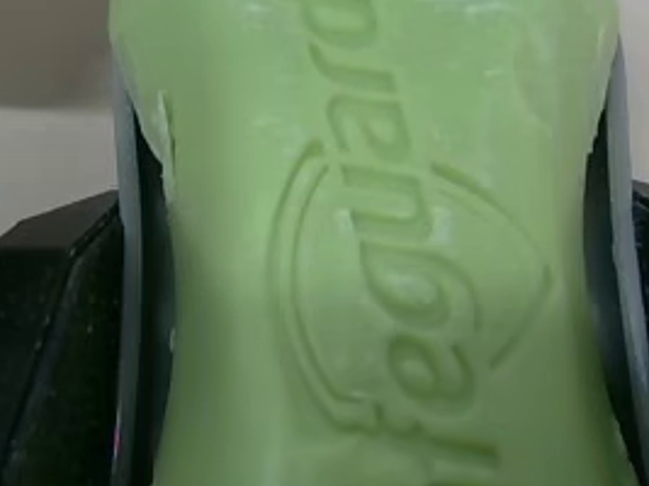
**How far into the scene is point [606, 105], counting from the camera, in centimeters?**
8.9

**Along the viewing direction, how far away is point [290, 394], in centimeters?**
7.0

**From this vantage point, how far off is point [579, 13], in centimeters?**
8.3

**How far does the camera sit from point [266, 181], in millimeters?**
75

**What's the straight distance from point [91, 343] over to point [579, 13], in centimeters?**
5.0

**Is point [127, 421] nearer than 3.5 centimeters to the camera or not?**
no

